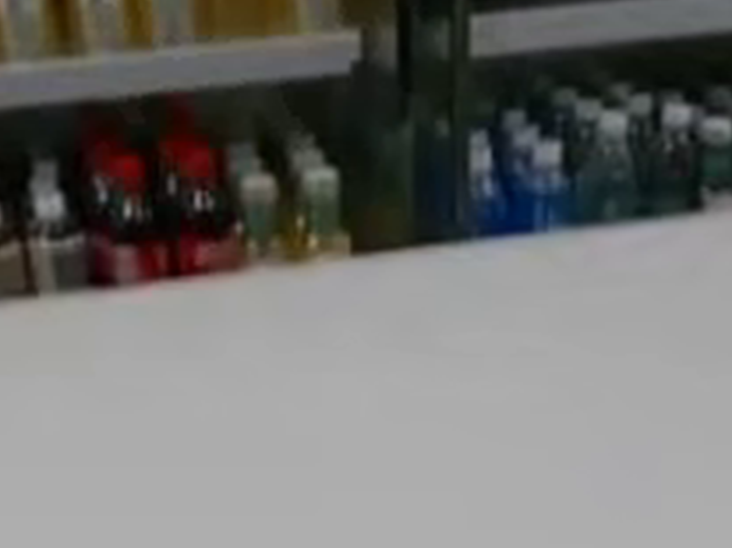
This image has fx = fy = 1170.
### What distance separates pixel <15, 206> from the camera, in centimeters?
Looks like 122.0 cm.

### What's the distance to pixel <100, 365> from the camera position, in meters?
That's 0.370 m.

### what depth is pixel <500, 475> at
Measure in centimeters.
I'd estimate 31.0 cm.

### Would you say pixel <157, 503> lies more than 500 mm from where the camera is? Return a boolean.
false

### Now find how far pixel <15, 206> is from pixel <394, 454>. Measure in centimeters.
I'd say 98.2 cm.

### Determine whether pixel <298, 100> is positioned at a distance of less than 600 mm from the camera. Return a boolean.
false

